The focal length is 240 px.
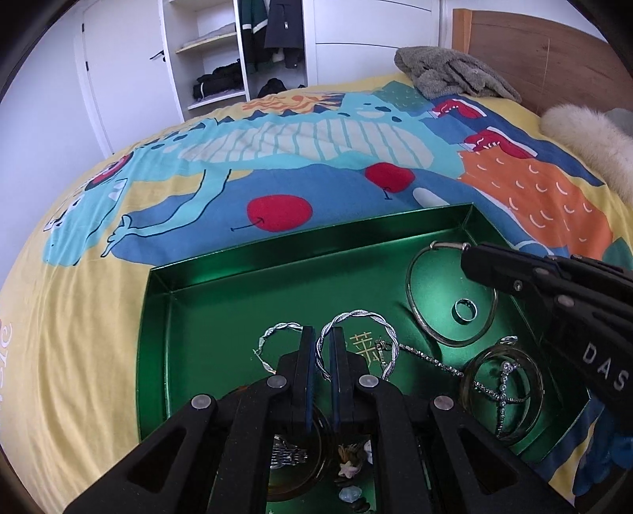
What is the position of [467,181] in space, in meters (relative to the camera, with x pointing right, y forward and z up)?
(0.188, 0.259, 0.113)

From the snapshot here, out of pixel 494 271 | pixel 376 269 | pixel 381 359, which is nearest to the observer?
pixel 494 271

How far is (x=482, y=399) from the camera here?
122 millimetres

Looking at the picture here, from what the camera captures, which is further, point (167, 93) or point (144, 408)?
point (167, 93)

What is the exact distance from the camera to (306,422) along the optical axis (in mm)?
67

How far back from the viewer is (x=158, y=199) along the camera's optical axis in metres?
0.29

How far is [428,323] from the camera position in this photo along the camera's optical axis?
0.536 ft

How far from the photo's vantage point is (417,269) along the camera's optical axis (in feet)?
0.63

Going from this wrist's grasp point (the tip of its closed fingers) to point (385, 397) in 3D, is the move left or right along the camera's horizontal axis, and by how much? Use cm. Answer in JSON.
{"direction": "right", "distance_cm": 2.1}

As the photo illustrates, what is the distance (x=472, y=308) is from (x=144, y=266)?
30.8cm

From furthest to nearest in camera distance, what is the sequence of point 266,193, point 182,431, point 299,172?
point 299,172, point 266,193, point 182,431

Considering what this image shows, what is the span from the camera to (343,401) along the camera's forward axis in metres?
0.07

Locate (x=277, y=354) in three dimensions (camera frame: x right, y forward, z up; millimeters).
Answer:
(-30, 154, -57)

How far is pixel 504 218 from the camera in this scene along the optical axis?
0.642 ft

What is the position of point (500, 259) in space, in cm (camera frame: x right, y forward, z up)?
(8.6, 9.5, 0.5)

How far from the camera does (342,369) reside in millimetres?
86

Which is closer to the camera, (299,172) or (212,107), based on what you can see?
(299,172)

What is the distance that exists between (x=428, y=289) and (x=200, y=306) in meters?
0.18

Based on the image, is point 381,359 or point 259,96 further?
point 259,96

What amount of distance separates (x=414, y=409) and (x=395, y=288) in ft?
0.40

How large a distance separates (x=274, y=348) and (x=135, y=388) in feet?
0.33

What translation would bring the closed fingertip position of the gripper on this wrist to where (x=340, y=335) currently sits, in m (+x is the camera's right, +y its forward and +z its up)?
(0.009, -0.021, 0.004)

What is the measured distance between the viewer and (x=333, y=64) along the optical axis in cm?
90.9

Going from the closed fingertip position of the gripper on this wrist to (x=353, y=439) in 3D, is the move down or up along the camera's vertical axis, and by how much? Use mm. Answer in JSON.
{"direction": "down", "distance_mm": 63}

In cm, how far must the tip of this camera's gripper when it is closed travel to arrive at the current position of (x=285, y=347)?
4.1

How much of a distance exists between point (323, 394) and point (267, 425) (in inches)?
3.22

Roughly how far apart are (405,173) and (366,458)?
0.27m
